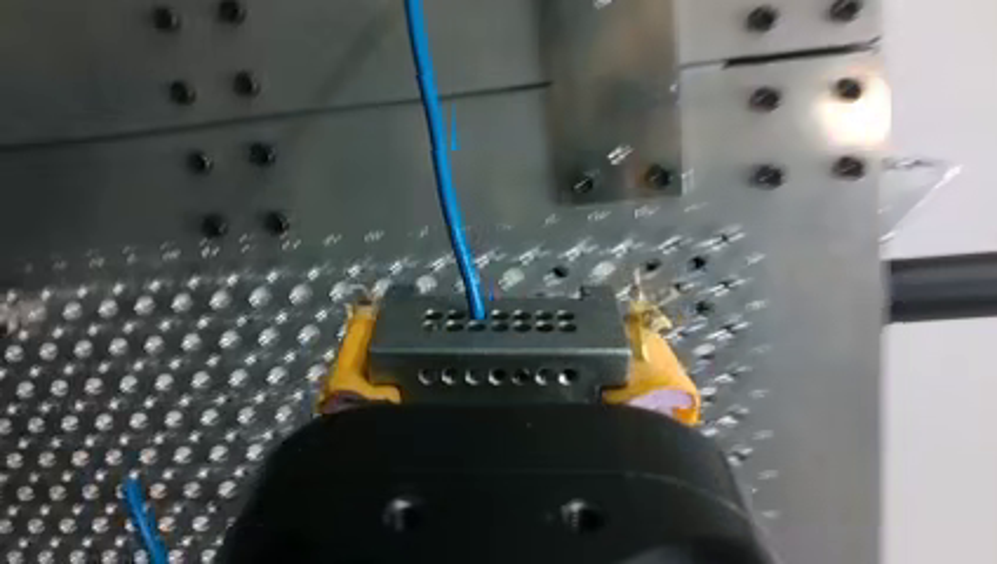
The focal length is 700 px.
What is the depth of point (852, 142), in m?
0.279
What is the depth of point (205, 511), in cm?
37.0
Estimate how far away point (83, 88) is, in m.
0.320
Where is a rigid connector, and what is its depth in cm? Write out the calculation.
Position in the image: (492, 367)
Edge pixels: (370, 345), (629, 345)
Apparent size = 629 - 370 = 259 px
True size ≈ 4.3 cm
Depth = focal length × true size / apparent size = 700 × 4.3 / 259 = 11.6 cm
